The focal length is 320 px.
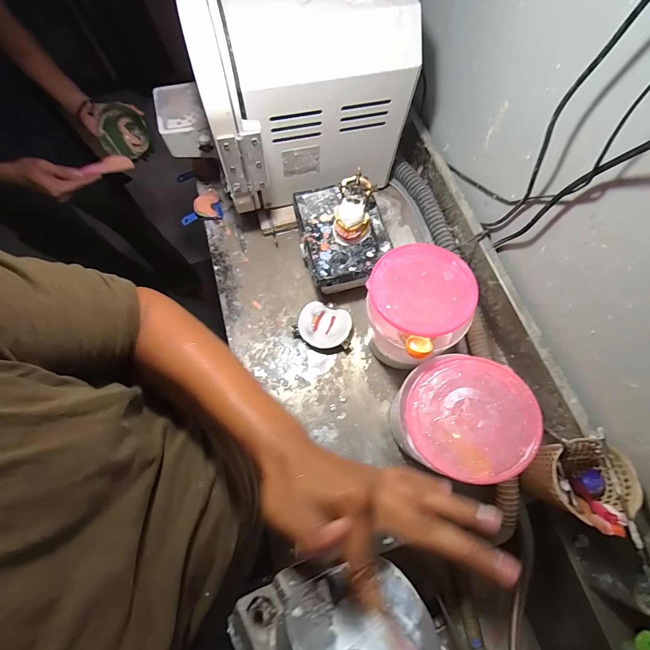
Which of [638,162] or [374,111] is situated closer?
[638,162]

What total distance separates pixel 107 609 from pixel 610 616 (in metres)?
0.657

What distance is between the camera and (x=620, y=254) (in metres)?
0.380

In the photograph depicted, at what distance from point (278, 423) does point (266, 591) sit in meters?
0.123

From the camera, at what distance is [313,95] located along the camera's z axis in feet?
1.612

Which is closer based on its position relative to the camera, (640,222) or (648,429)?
(640,222)

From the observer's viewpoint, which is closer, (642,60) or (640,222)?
(642,60)

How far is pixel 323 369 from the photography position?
2.032 feet

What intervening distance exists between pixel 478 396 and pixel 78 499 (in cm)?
42.2

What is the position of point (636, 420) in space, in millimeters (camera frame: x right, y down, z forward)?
(404, 125, 419)

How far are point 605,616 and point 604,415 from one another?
303 millimetres

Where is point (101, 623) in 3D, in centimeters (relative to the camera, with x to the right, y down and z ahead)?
(-14.7, 19.7, 21.3)

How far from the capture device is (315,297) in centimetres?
66.1

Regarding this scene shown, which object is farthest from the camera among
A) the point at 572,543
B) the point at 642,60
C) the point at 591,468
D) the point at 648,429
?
the point at 572,543

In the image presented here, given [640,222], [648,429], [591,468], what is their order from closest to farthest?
[640,222] < [648,429] < [591,468]

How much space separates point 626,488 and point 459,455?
0.219m

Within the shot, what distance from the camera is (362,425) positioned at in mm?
575

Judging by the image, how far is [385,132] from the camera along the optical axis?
593 mm

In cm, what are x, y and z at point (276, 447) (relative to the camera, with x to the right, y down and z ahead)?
(-4.3, 10.7, 28.3)

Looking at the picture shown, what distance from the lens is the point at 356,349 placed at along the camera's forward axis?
62.9 centimetres

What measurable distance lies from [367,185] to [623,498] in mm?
591

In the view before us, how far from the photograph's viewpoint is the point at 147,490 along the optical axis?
11.06 inches

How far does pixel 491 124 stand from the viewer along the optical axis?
509 mm
